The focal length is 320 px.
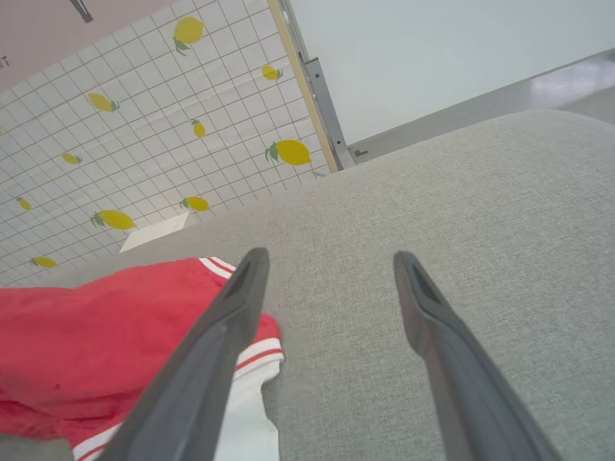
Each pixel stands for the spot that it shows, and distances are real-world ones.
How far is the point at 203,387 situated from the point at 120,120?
0.93 meters

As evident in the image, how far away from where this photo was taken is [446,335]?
76 millimetres

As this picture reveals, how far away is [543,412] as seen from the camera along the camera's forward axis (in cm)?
16.1

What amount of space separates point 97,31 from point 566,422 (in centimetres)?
96.6

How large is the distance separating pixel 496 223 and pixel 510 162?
9.5 centimetres

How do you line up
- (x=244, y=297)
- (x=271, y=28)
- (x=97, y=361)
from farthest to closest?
(x=271, y=28), (x=97, y=361), (x=244, y=297)

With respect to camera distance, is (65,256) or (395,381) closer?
(395,381)

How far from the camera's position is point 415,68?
3.103 ft

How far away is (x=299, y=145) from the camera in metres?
0.89

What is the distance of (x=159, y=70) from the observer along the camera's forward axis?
75.0 cm

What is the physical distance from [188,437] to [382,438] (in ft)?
0.51

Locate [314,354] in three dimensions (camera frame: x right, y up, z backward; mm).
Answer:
(6, -88, -226)

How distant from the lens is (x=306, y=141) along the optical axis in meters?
0.88

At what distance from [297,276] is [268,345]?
2.98 inches

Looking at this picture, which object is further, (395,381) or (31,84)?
(31,84)

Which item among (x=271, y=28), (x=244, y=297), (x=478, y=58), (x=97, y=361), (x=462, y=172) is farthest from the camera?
(x=478, y=58)

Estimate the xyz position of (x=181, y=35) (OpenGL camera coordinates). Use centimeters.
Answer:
(-28.1, 43.8, -70.8)

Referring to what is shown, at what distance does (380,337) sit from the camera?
8.56 inches

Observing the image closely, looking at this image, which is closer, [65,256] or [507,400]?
[507,400]

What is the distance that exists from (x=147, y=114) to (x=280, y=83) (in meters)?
0.35

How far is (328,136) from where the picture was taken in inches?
39.19

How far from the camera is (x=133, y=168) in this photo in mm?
894

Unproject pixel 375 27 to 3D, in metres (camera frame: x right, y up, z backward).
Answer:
(0.192, 0.574, -0.872)
